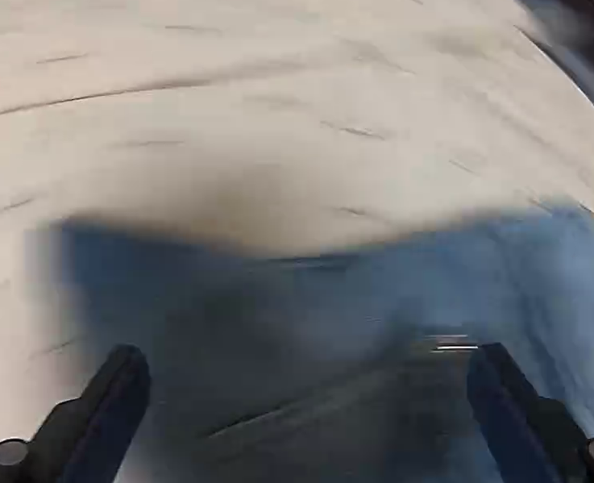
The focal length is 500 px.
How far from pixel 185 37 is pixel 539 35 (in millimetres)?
279

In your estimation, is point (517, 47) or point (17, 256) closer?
point (17, 256)

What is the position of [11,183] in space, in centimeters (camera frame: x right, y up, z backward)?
(-13.9, 2.7, -21.0)

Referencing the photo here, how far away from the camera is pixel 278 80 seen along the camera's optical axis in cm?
25.9

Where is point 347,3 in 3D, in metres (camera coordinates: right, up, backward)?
(0.032, 0.152, -0.289)

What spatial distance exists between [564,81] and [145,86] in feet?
0.990

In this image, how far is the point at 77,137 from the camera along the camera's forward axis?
0.225 metres

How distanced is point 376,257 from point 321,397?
0.218ft

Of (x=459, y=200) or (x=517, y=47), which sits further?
(x=517, y=47)

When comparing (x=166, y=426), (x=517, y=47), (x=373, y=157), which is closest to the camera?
(x=166, y=426)

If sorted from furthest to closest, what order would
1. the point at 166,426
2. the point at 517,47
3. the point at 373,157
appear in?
the point at 517,47 → the point at 373,157 → the point at 166,426

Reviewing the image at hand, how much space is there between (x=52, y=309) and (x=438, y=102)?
0.765 ft

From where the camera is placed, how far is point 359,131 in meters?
0.253

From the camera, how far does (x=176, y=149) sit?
23.0 centimetres

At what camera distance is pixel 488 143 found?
10.70 inches

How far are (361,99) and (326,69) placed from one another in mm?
27

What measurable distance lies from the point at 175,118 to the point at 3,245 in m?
0.105

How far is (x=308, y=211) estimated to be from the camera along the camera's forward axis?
0.746 feet

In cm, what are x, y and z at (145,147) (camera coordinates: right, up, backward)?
(-7.3, 4.5, -22.7)

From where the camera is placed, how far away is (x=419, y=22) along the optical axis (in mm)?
297

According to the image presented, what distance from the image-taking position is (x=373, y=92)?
0.267 metres

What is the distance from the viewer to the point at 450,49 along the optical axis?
296mm

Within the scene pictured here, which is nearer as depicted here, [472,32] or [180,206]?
[180,206]
